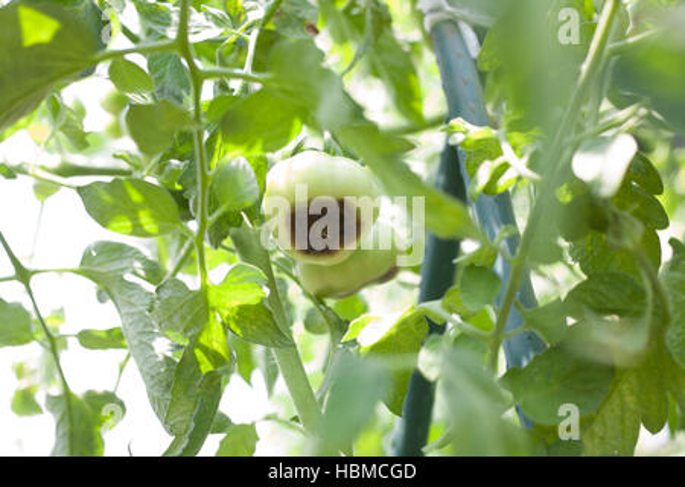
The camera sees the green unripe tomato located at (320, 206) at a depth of 0.66 m.
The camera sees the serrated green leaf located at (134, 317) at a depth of 0.63 m.
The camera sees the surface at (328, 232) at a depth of 0.68 m.
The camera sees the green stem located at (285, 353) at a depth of 0.70 m.
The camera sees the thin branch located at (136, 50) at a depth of 0.51 m.
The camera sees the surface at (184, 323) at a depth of 0.58 m.
